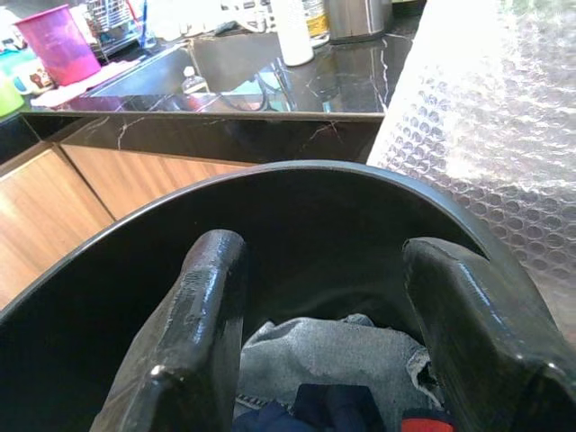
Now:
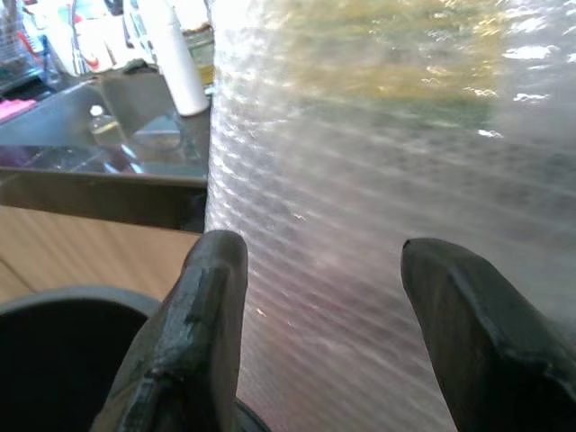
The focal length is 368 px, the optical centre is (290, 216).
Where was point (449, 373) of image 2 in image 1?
on the gripper
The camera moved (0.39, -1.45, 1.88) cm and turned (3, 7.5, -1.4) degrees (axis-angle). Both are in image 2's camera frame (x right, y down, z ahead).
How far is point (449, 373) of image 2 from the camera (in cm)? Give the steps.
Same point in image 1: it moves with the camera, so can't triangulate
Estimated depth ≈ 7.5 cm
